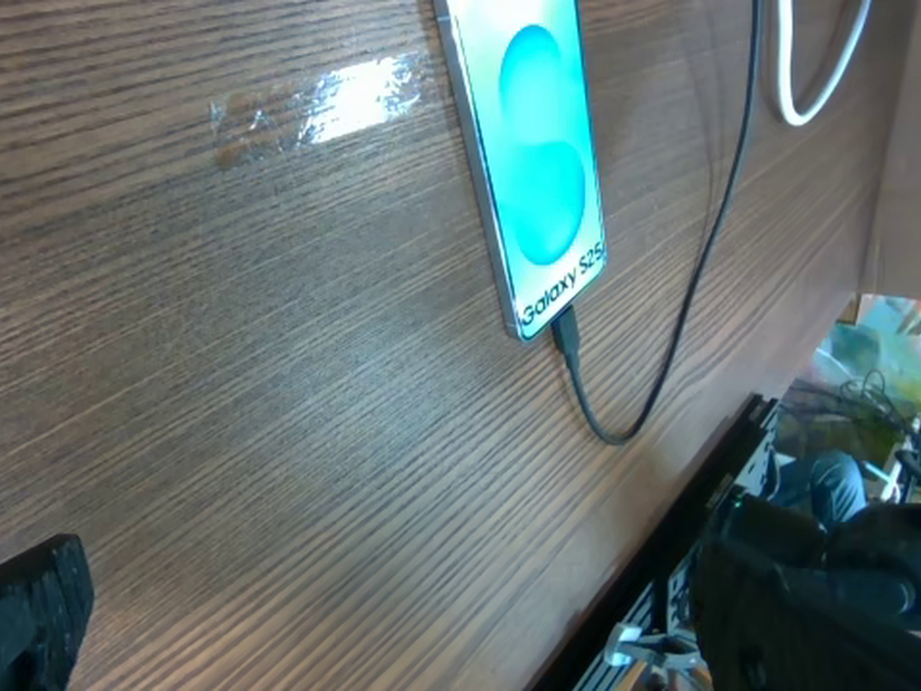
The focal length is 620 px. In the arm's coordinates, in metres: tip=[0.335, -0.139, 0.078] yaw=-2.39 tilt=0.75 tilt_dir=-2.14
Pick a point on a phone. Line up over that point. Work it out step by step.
Phone: at (509, 37)
Going straight down, the gripper lands at: (149, 397)
Error right in the picture ≈ 0.135 m
Error up in the picture ≈ 0.104 m
Picture right, in the arm's axes = (cos(yaw), sin(yaw)) = (cos(-2.39), sin(-2.39)) = (-0.731, -0.683)
Picture up, in the arm's axes = (-sin(yaw), cos(yaw)) = (0.683, -0.731)
Move = error right × picture right + error up × picture up = 0.135 × (-0.731, -0.683) + 0.104 × (0.683, -0.731) = (-0.028, -0.168) m
Target = tip + move = (0.335, -0.139) + (-0.028, -0.168) = (0.307, -0.307) m
Length of the move = √((-0.028)² + (-0.168)²) = 0.170 m
Lined up to begin with (within 0.02 m)? 0.170 ≥ 0.02, so no
